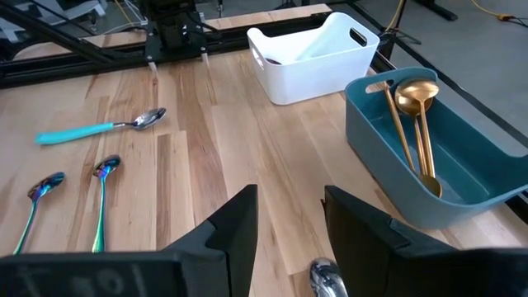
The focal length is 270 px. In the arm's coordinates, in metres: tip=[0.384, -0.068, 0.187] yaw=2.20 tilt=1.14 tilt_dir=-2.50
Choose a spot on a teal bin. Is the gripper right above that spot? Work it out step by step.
Teal bin: at (481, 174)
Where the gripper would land: below the image
Gap right in the image ≈ 0.245 m
Gap up in the image ≈ 0.145 m
Image right, in the arm's axes = (cos(yaw), sin(yaw)) = (cos(2.20), sin(2.20)) = (-0.589, 0.808)
Image up, in the arm's axes = (-sin(yaw), cos(yaw)) = (-0.808, -0.589)
Move = gap right × image right + gap up × image up = 0.245 × (-0.589, 0.808) + 0.145 × (-0.808, -0.589) = (-0.261, 0.113) m
New position = tip + move = (0.384, -0.068) + (-0.261, 0.113) = (0.123, 0.045) m
Distance to move = √((-0.261)² + 0.113²) = 0.284 m
Lined up (within 0.02 m)? 0.284 ≥ 0.02, so no
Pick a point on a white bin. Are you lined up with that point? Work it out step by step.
White bin: at (322, 57)
Where the gripper would land: below the image
Gap right in the image ≈ 0.064 m
Gap up in the image ≈ 0.314 m
Image right, in the arm's axes = (cos(yaw), sin(yaw)) = (cos(2.20), sin(2.20)) = (-0.589, 0.808)
Image up, in the arm's axes = (-sin(yaw), cos(yaw)) = (-0.808, -0.589)
Move = gap right × image right + gap up × image up = 0.064 × (-0.589, 0.808) + 0.314 × (-0.808, -0.589) = (-0.291, -0.133) m
New position = tip + move = (0.384, -0.068) + (-0.291, -0.133) = (0.093, -0.201) m
Distance to move = √((-0.291)² + (-0.133)²) = 0.320 m
Lined up (within 0.02 m)? 0.320 ≥ 0.02, so no
